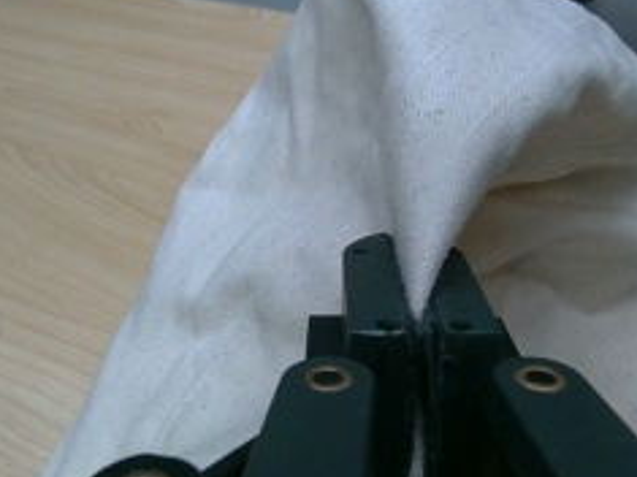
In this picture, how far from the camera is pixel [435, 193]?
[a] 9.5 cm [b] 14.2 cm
[a] 9.5 cm
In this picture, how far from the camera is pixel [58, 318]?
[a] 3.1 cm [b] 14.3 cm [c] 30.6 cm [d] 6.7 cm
[c] 30.6 cm
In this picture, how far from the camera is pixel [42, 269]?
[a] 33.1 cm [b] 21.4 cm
[a] 33.1 cm
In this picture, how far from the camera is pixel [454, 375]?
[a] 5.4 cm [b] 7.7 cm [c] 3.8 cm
[b] 7.7 cm
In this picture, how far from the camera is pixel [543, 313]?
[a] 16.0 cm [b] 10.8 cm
[a] 16.0 cm
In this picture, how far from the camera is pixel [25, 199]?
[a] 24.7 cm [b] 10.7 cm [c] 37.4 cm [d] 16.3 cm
[c] 37.4 cm
